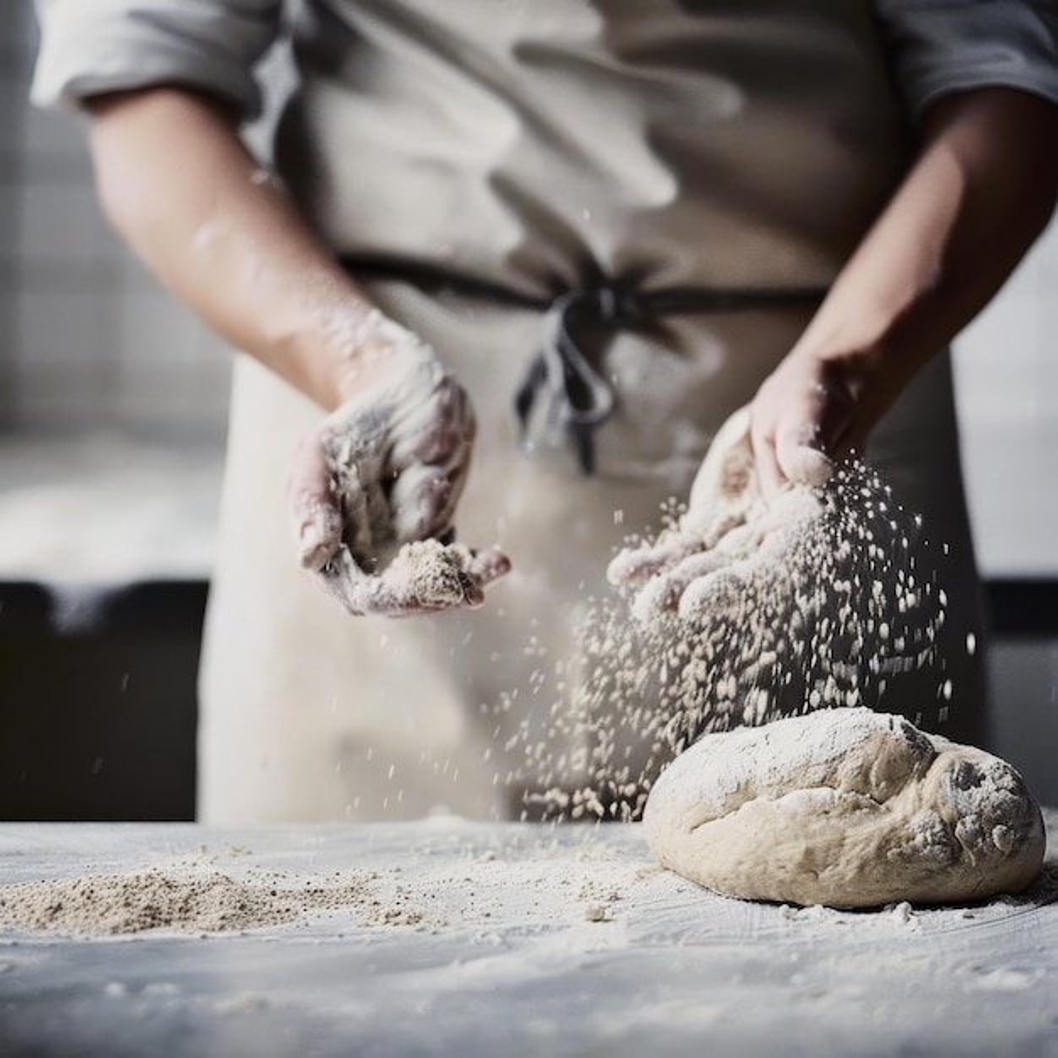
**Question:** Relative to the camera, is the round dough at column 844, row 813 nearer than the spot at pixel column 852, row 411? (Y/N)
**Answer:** Y

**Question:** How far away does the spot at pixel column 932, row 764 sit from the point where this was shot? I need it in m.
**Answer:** It's about 1.270 m away.

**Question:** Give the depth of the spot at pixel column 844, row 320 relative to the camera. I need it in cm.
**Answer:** Roughly 156.7 cm.

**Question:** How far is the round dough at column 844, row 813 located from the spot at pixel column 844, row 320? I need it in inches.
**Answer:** Just about 17.5 in.

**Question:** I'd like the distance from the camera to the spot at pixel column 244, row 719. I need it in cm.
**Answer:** 164.1 cm.

